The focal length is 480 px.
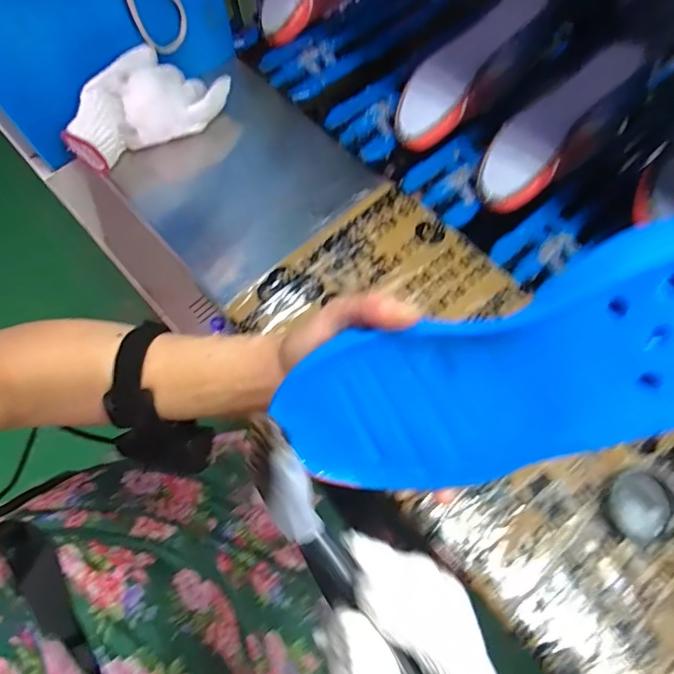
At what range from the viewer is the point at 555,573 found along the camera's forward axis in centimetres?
40.1

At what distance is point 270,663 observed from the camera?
421mm

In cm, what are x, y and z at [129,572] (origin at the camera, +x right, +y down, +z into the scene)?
(-15.2, 17.2, 35.0)

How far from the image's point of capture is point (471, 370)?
24.2 centimetres

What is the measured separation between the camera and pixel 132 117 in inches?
21.12

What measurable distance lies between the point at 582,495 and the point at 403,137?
447 millimetres

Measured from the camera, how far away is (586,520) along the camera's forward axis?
16.26 inches

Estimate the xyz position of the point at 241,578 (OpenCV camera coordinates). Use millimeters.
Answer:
(-90, 229, 452)

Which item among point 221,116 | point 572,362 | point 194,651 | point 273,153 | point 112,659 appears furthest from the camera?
point 273,153

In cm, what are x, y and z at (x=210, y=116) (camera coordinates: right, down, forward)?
(-15.0, -26.2, 56.8)

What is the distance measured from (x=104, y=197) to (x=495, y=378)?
1.937ft

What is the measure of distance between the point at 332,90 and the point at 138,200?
0.327 metres

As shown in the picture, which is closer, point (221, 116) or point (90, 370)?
point (90, 370)

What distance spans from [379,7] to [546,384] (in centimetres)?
68.9

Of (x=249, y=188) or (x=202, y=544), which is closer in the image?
(x=202, y=544)

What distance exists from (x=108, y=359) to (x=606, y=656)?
1.452ft

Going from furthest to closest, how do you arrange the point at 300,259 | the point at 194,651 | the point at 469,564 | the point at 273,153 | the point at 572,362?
1. the point at 273,153
2. the point at 300,259
3. the point at 469,564
4. the point at 194,651
5. the point at 572,362

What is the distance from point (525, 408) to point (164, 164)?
52.7 centimetres

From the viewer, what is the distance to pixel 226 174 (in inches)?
28.96

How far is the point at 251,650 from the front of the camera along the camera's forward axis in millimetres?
400

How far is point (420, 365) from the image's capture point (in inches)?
9.88

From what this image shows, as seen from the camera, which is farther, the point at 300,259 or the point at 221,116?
the point at 221,116

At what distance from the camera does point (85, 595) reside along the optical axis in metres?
0.322
